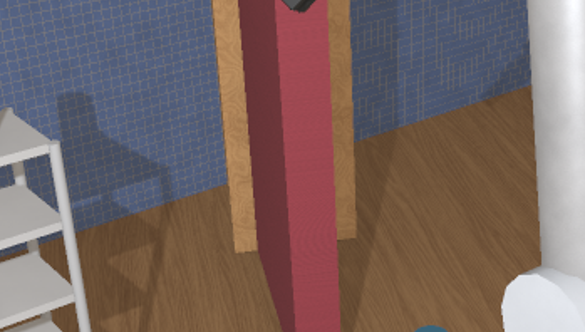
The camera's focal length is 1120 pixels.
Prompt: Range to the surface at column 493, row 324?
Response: 9.0 feet.

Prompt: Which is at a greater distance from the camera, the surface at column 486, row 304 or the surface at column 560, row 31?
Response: The surface at column 486, row 304.

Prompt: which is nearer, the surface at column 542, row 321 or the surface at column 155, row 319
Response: The surface at column 542, row 321.

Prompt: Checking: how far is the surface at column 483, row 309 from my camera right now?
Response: 9.2 feet.

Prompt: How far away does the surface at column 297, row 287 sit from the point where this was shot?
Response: 8.0 feet.

